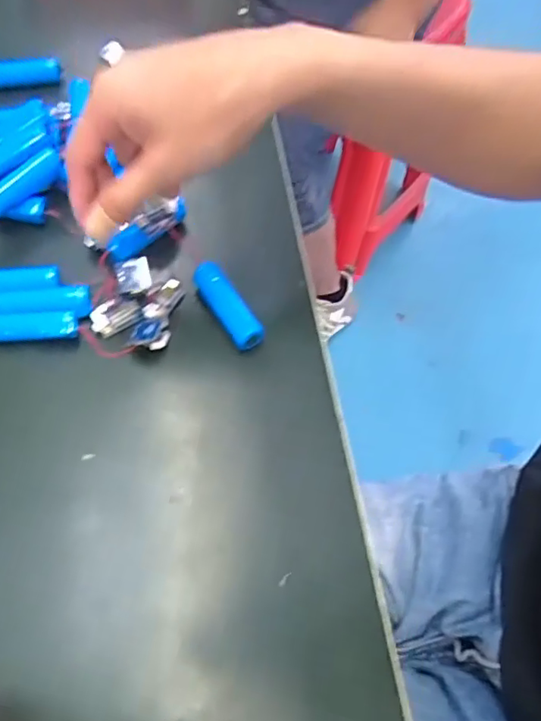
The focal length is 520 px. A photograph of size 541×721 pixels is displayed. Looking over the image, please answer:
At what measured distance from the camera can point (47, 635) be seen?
424 mm

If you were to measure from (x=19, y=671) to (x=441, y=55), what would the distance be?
1.744ft

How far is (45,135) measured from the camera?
0.401 meters

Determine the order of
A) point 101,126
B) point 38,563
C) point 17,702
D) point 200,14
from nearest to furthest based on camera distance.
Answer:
point 101,126 → point 17,702 → point 38,563 → point 200,14

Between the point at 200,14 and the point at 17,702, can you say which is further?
the point at 200,14

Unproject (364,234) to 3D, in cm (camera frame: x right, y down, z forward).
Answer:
(17.6, -25.0, 126.0)

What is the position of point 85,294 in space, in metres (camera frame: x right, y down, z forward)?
(-0.133, -0.043, 0.358)

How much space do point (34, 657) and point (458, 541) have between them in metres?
0.381

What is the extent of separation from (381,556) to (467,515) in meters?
0.082

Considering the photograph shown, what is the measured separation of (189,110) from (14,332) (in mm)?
181

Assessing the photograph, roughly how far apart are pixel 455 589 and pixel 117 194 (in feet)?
1.202

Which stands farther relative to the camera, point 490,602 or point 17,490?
point 17,490

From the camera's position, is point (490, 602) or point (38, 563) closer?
point (490, 602)

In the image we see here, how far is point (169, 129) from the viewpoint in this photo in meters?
0.270

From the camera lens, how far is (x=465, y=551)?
0.433 metres

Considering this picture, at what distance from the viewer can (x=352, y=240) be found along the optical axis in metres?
1.267

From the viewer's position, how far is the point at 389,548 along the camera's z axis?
0.420 metres

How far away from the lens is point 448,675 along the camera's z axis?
397 millimetres

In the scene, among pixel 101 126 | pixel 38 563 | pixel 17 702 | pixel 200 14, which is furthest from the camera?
pixel 200 14

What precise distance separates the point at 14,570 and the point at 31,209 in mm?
330

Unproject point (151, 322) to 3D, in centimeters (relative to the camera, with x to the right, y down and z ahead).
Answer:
(-8.5, -2.2, 35.2)

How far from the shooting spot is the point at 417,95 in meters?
0.317

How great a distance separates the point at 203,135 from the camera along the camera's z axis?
0.276 metres
